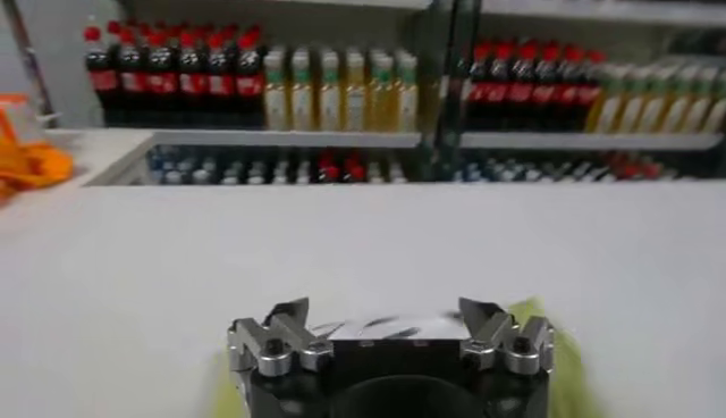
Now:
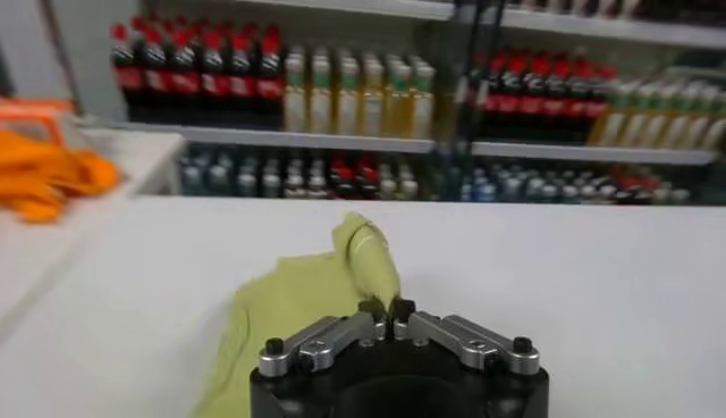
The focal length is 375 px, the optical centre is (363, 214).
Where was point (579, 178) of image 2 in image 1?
[577, 169]
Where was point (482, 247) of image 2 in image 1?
[461, 225]
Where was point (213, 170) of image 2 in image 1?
[196, 174]
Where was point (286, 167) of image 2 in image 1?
[272, 170]
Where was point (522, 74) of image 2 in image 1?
[509, 61]
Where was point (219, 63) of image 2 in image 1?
[195, 62]
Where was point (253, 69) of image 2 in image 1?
[231, 67]
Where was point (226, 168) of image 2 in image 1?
[209, 172]
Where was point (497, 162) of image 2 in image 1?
[491, 156]
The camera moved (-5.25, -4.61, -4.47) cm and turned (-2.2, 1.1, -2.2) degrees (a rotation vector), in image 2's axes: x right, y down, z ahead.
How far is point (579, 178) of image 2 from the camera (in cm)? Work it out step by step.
Match in image 1: (577, 169)
Lens distortion: small
Without the rotation = (577, 169) rotated by (2.2, -1.1, 2.2) degrees = (570, 163)
Disparity in y = 163 - 178 = -15 px
Pixels from centre = 163 - 214 = -51 px
Depth = (focal length × move down - pixels from centre × move ahead) / disparity = (375 × (-4.61) - (-51) × (-4.47)) / (-15) = (-1728.75 - 227.97) / (-15) = -1956.72 / (-15) = 130.4 cm
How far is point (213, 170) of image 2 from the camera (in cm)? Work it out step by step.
Match in image 1: (196, 174)
Lens distortion: small
Without the rotation = (196, 174) rotated by (2.2, -1.1, 2.2) degrees = (188, 152)
Disparity in x = 188 - 213 = -25 px
Pixels from centre = 188 - 363 = -175 px
Depth = (focal length × move right - pixels from centre × move ahead) / disparity = (375 × (-5.25) - (-175) × (-4.47)) / (-25) = (-1968.75 - 782.25) / (-25) = -2751 / (-25) = 110.0 cm
